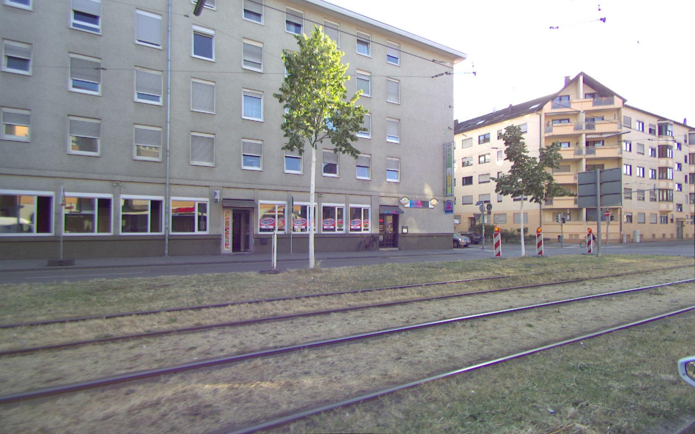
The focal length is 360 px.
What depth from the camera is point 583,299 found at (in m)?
7.27

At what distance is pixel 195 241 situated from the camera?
1852cm

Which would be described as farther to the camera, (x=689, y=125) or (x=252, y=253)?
(x=689, y=125)

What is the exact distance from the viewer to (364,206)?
24.1 metres

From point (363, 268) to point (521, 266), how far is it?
5.92 meters

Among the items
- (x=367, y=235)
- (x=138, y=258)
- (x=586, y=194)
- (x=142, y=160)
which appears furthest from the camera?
(x=367, y=235)

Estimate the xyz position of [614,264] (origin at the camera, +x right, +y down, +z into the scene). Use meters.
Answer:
(10.29, 1.68, 13.86)

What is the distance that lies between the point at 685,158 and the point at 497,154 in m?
30.7

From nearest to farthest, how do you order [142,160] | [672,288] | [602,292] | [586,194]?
[602,292] → [672,288] → [142,160] → [586,194]

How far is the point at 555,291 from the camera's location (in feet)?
26.7

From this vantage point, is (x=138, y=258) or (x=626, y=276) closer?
(x=626, y=276)

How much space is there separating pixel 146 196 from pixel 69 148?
358 cm

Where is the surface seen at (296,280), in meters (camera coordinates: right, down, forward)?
(-1.38, 1.52, 9.23)

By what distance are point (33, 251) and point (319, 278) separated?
1392cm

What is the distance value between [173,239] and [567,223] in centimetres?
4145

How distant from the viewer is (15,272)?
39.7 ft

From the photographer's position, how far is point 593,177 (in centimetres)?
1832

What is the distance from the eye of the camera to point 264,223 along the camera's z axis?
67.5 ft

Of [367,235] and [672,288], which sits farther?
[367,235]

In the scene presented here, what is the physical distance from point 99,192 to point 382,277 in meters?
14.4

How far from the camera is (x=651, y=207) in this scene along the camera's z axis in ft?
152

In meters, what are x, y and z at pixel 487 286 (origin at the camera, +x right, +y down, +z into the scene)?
(3.43, 1.61, 8.92)

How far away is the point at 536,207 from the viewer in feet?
145
